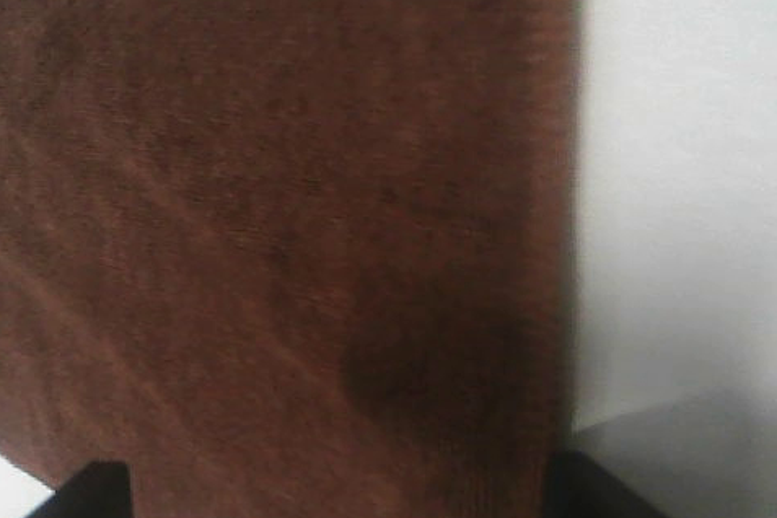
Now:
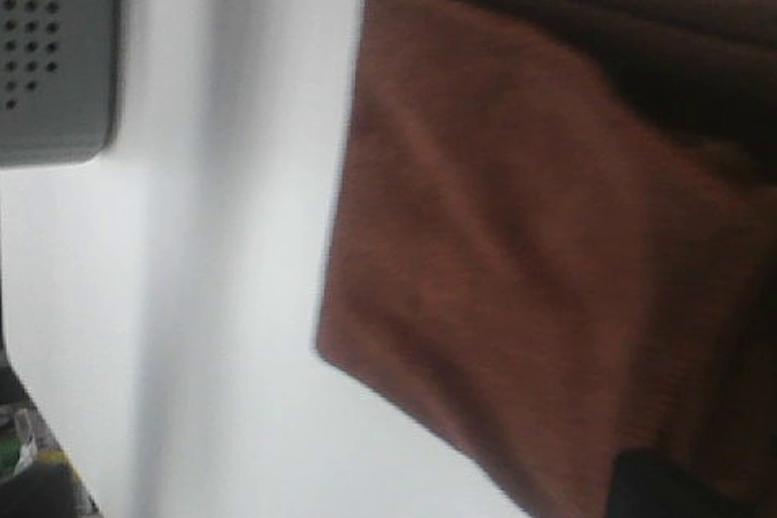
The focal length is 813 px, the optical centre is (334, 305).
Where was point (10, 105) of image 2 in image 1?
out of view
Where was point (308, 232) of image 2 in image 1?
out of view
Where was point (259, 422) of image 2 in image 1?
out of view
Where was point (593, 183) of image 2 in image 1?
out of view
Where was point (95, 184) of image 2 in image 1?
out of view
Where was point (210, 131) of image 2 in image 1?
out of view
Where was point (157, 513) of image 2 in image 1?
out of view
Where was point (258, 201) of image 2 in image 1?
out of view
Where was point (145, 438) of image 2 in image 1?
out of view
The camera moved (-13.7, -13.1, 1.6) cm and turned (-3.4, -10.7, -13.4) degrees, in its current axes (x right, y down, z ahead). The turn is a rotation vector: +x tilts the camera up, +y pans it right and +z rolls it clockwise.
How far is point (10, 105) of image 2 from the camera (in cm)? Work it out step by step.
Same point in image 1: out of view, so can't triangulate
Depth ≈ 42.6 cm
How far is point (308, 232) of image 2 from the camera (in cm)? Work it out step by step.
Same point in image 1: out of view, so can't triangulate
Depth ≈ 31.2 cm
